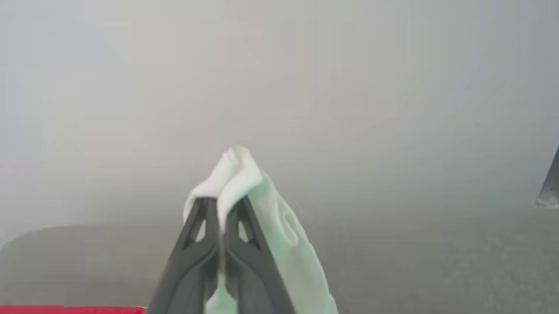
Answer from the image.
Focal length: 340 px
Input: From where the camera stands, is the spot at pixel (161, 29) or the spot at pixel (391, 147) closer?
Output: The spot at pixel (161, 29).
Input: From where the camera stands, is the spot at pixel (523, 66) or the spot at pixel (176, 13) closer?
Output: The spot at pixel (176, 13).
Input: From where the camera stands, is the spot at pixel (338, 288) or the spot at pixel (487, 134) closer?
Output: The spot at pixel (338, 288).
Input: Does the gap between the lens and the spot at pixel (233, 2) exceed 20cm? Return a boolean.
Output: True
